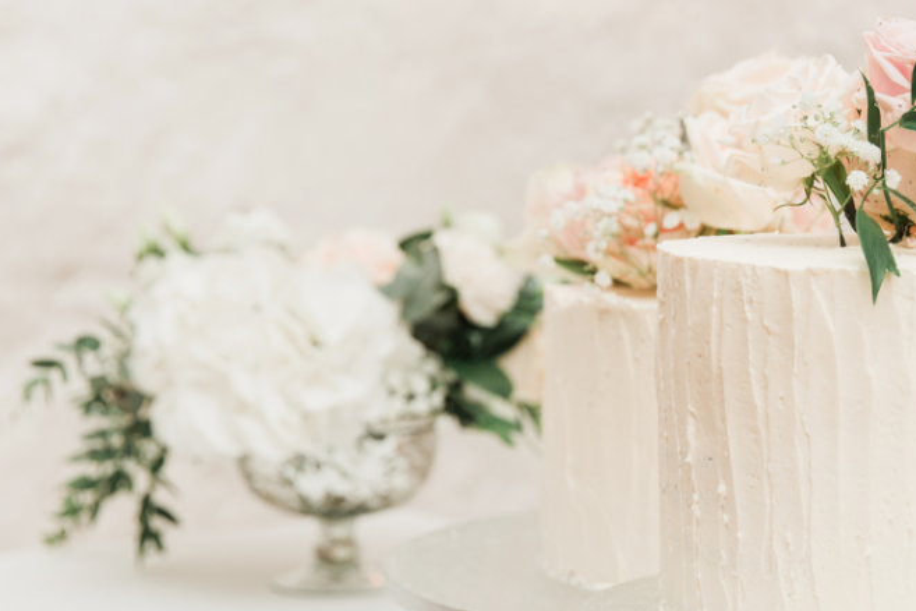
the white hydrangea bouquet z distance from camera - 1.62 meters
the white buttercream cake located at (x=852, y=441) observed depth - 1.01 meters
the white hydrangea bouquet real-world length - 0.33 meters
